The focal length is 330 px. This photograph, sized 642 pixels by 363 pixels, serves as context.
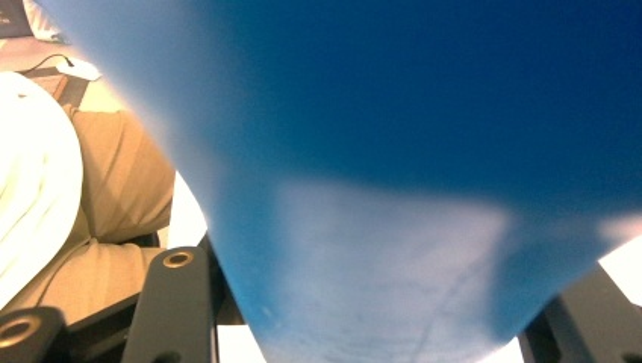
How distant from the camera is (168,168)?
0.40 meters

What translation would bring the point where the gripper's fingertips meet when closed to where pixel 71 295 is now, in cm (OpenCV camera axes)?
(-20.7, 8.5, 14.8)

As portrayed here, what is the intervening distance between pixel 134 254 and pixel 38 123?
0.16 metres

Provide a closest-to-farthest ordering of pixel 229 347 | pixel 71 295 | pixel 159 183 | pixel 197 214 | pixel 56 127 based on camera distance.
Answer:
1. pixel 229 347
2. pixel 197 214
3. pixel 71 295
4. pixel 56 127
5. pixel 159 183

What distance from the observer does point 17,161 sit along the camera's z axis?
28.6 cm

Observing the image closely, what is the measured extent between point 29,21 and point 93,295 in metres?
1.80

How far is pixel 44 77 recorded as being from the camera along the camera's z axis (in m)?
1.24

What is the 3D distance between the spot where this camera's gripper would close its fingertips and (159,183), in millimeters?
350

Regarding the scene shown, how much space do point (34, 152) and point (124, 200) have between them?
0.10 meters

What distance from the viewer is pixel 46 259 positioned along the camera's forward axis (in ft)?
0.89

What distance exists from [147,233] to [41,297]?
0.16 metres

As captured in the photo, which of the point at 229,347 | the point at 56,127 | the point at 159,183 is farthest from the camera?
the point at 159,183

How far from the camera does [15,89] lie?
0.37m

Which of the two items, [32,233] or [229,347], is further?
[32,233]

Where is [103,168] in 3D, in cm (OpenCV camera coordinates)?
(-24.1, -1.4, 36.4)

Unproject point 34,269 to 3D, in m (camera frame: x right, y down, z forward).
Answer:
(-0.228, 0.071, 0.260)

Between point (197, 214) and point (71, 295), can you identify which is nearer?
point (197, 214)

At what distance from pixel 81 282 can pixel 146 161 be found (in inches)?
6.38

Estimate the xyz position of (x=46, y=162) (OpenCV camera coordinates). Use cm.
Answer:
(-25.6, -1.7, 30.5)

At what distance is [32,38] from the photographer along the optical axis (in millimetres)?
1447

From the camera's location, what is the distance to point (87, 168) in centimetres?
35.4

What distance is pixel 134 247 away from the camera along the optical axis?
0.33m

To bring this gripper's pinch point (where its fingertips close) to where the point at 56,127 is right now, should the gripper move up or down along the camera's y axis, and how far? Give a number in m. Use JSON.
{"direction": "up", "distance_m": 0.060}

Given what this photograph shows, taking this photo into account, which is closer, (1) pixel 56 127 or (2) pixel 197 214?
(2) pixel 197 214

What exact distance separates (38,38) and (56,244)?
169.3 cm

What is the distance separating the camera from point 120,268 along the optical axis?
0.30 metres
